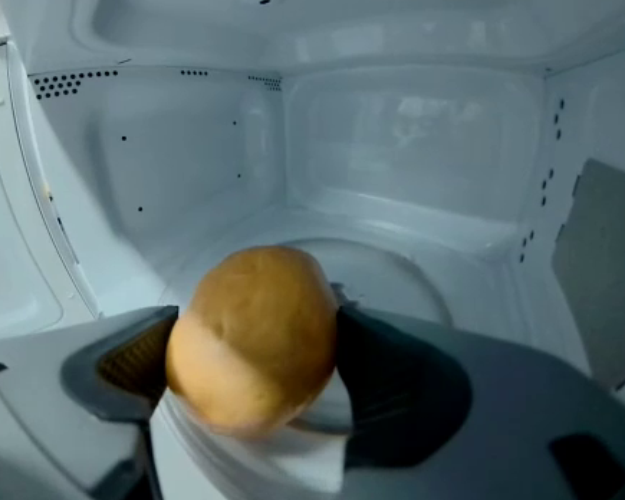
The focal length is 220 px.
- I want to know how far the round golden-brown bun at (253, 335) is from the camera.
(A) 6.4 cm (B) 11.4 cm
- A
- What's the range from the camera to the spot at (394, 303)?
(A) 16.4 cm (B) 29.9 cm (C) 9.0 cm (D) 4.9 cm
- A
- Could you estimate how far the spot at (119, 160) is from the camera?
(A) 19.1 cm (B) 3.5 cm (C) 6.1 cm (D) 10.8 cm
- D
- Compare the depth of the spot at (325, 69) and the spot at (267, 204). Which is farther?
(A) the spot at (325, 69) (B) the spot at (267, 204)
- B
- Please report the distance between the lens and the spot at (223, 168).
(A) 12.0 cm (B) 21.2 cm (C) 37.4 cm
- B
